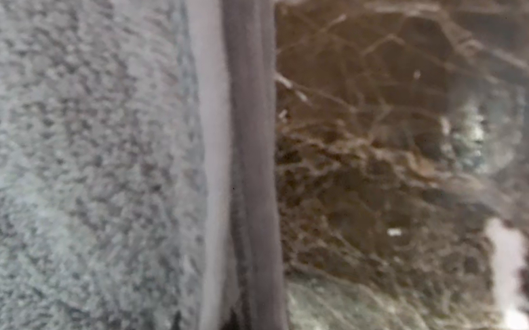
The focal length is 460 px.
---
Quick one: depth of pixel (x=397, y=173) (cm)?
9.9 cm

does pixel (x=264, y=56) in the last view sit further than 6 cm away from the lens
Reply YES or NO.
YES

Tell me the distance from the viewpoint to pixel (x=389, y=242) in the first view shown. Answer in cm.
10.7 cm

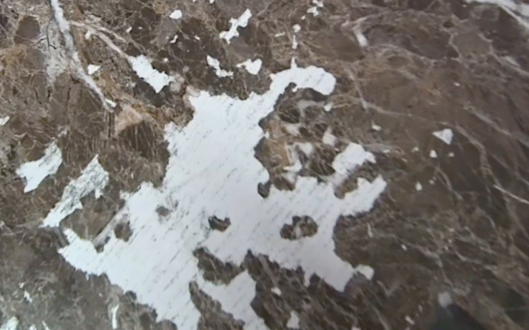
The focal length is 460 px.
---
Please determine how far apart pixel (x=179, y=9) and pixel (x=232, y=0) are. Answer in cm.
2.8 cm

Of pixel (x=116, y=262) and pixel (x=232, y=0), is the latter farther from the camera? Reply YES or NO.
YES

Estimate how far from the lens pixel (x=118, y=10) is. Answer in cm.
23.2 cm

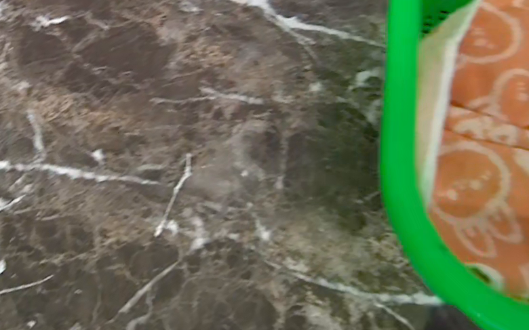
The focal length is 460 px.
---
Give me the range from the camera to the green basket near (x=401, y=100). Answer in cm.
23.3 cm

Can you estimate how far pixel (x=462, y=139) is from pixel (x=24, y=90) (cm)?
29.9 cm

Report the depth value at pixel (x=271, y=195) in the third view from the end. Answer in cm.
10.4 cm

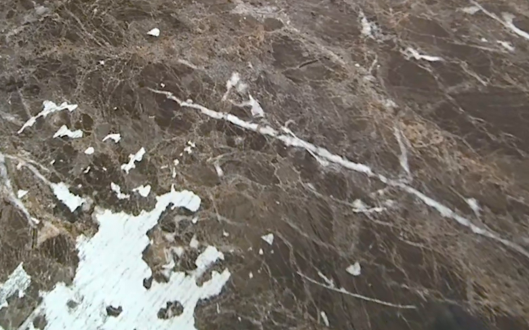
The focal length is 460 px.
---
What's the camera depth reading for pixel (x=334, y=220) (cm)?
30.9 cm

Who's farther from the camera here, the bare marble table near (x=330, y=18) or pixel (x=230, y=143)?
the bare marble table near (x=330, y=18)

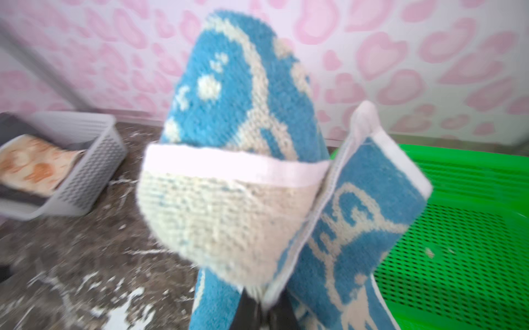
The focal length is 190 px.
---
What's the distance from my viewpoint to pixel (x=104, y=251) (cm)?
41.2 cm

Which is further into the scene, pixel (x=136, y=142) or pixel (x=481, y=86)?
pixel (x=136, y=142)

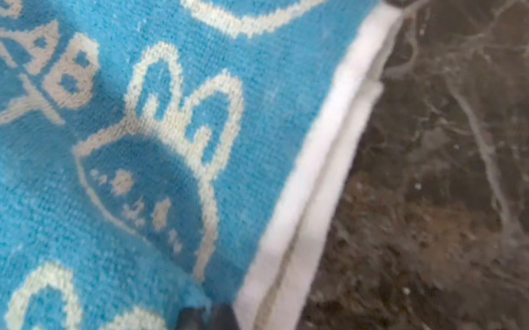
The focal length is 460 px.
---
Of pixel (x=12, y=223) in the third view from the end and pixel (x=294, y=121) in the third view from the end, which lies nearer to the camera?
pixel (x=12, y=223) in the third view from the end

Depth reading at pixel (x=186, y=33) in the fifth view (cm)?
36.7 cm

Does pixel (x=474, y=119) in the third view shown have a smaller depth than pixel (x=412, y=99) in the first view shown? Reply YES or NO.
NO

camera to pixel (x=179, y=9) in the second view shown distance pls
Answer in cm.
23.0 cm

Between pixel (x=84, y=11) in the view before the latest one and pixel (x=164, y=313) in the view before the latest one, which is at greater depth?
pixel (x=84, y=11) in the view before the latest one

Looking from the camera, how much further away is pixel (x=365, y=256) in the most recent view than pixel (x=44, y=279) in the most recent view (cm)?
2.3 cm

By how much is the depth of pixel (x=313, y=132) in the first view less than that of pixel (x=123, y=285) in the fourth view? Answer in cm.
18.4 cm

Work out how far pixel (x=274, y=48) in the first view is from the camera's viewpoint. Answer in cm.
8.9 cm

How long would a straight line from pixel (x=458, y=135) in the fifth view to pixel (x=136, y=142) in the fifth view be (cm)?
81.1 cm

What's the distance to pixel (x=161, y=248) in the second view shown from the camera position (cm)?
19.8 cm

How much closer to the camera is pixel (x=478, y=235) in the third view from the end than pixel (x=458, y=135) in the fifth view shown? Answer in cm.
6.6 cm

